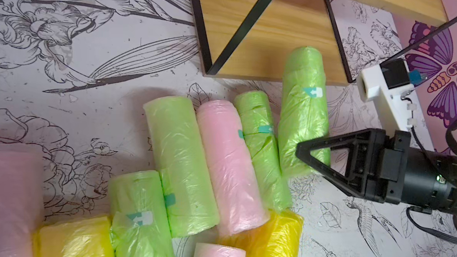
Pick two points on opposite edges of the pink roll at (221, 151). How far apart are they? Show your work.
Actual size ≈ 14.0 cm
Edges: (207, 102), (245, 230)
Size in pixels = sqrt((245 - 207)^2 + (230 - 102)^2) = 134 px
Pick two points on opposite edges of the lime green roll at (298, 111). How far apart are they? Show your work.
Actual size ≈ 5.4 cm
Edges: (281, 111), (327, 113)
Size in pixels = sqrt((327 - 281)^2 + (113 - 111)^2) = 46 px
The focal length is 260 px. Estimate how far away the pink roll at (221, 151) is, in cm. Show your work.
Depth = focal length * actual size / size in pixels = 260 * 14.0 / 134 = 27.2 cm
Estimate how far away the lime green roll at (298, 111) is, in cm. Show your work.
Depth = focal length * actual size / size in pixels = 260 * 5.4 / 46 = 30.5 cm
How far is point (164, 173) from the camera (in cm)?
25.1
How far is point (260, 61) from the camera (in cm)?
38.7
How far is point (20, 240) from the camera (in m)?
0.184
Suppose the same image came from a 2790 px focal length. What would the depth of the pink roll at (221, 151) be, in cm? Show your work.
Depth = focal length * actual size / size in pixels = 2790 * 14.0 / 134 = 291.5 cm
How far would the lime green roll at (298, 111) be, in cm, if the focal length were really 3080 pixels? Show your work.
Depth = focal length * actual size / size in pixels = 3080 * 5.4 / 46 = 361.6 cm
